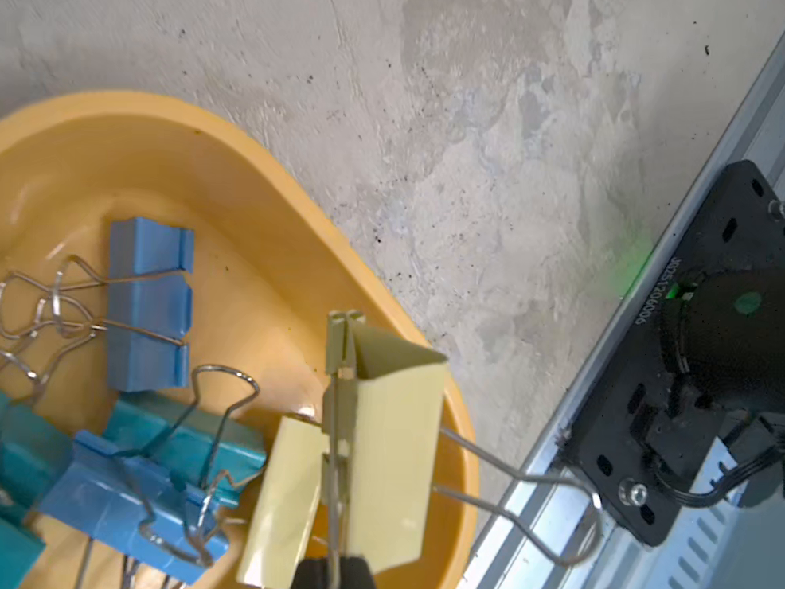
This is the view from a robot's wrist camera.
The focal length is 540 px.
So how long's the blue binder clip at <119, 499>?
2.0 in
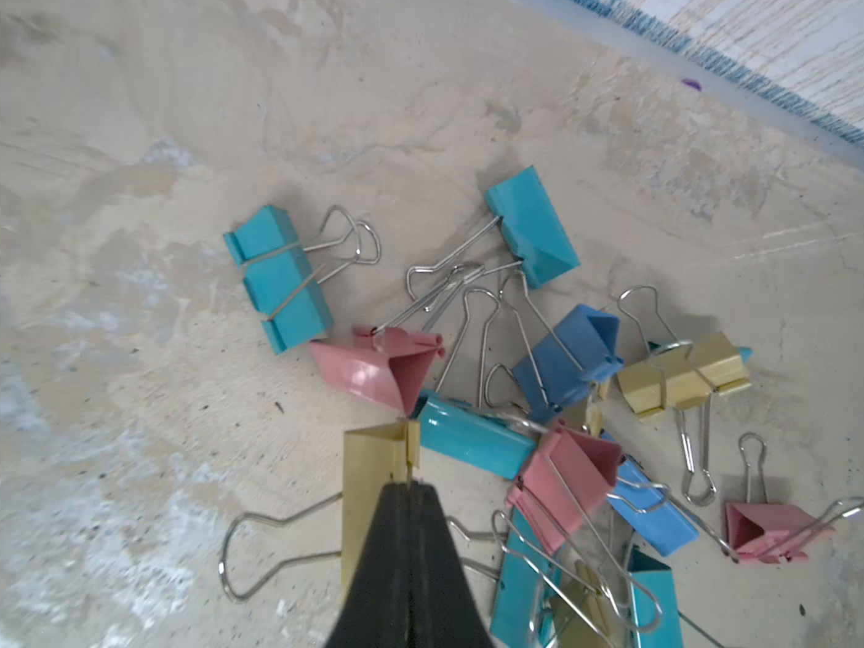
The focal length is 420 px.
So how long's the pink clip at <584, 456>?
1.8 in
